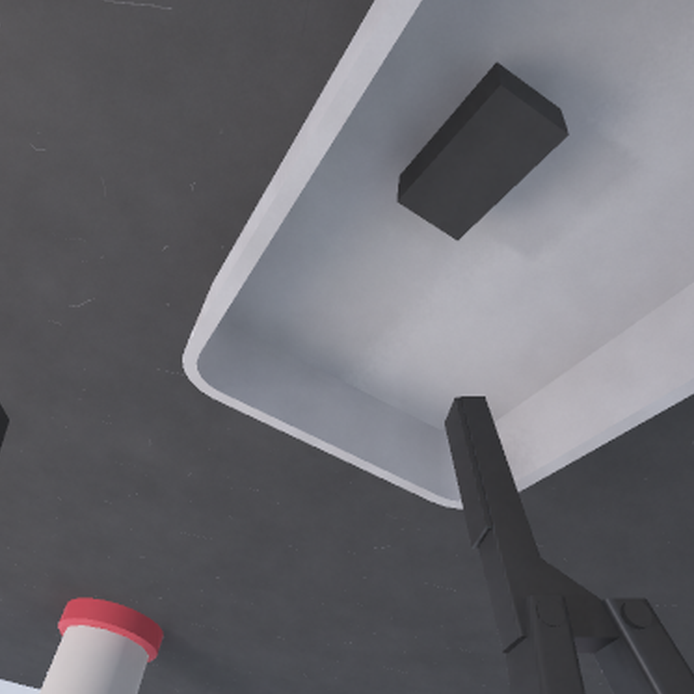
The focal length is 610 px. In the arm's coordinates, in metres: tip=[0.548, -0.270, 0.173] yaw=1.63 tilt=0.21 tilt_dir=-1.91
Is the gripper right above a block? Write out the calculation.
Block: at (480, 153)
Going straight down, the gripper lands at: (290, 204)
Gap right in the picture ≈ 0.053 m
Gap up in the picture ≈ 0.032 m
Picture right, in the arm's axes = (cos(yaw), sin(yaw)) = (cos(1.63), sin(1.63)) = (-0.059, 0.998)
Picture up, in the arm's axes = (-sin(yaw), cos(yaw)) = (-0.998, -0.059)
Move = gap right × picture right + gap up × picture up = 0.053 × (-0.059, 0.998) + 0.032 × (-0.998, -0.059) = (-0.035, 0.051) m
Target = tip + move = (0.548, -0.270) + (-0.035, 0.051) = (0.513, -0.219) m
Length of the move = √((-0.035)² + 0.051²) = 0.062 m
Lined up (within 0.02 m)? 0.062 ≥ 0.02, so no
